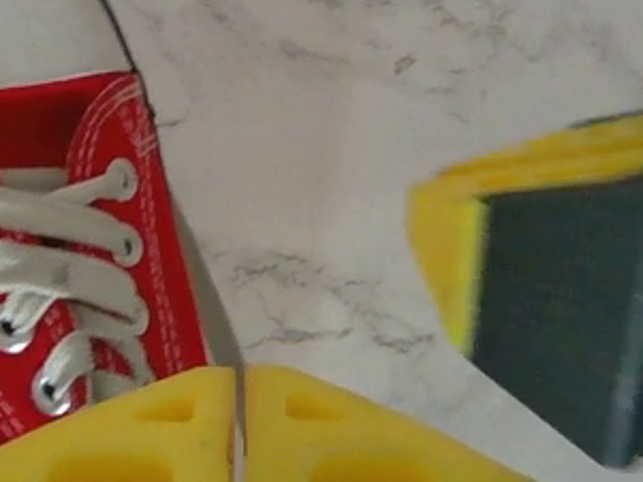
Prompt: Which would the camera see as farther away: the point at (336,69) or the point at (77,269)? Tell me briefly.
Response: The point at (336,69).

Prompt: Find the distance between the point at (180,15) and the camera. (Unit: centimetres) Tell me briefly.
Response: 26.1 centimeters, roughly.

Prompt: Find the real distance, not the image one, between the point at (77,269) and the point at (180,15). (Unit: centimetres) Tell me briefly.
Response: Best guess: 12.3 centimeters.

Prompt: Given the point at (167,331) and the point at (342,320), return the one closer to the camera. Tell me briefly.
Response: The point at (167,331), it seems.

Prompt: Quick one: depth of the point at (443,376) in centimetres? Tell me briefly.
Response: Roughly 30.7 centimeters.

Prompt: What is the direct line distance between the point at (443,376) and the point at (342,320) in centimetres? Tell me briefly.
Response: Around 4.9 centimeters, point to point.

